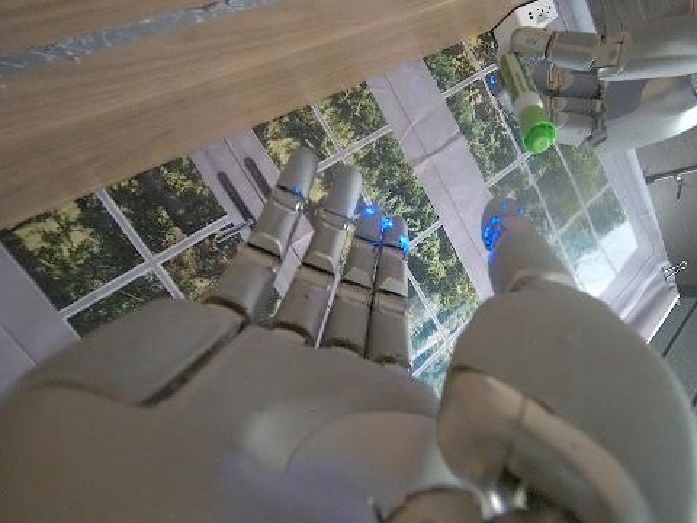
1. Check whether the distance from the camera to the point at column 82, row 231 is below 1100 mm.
yes
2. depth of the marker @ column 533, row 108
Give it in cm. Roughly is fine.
19 cm
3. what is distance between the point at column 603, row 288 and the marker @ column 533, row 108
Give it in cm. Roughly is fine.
83 cm
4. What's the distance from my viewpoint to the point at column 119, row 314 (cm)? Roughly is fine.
48 cm
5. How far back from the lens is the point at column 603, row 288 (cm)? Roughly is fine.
78 cm
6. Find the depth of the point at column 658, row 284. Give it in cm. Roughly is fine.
85 cm
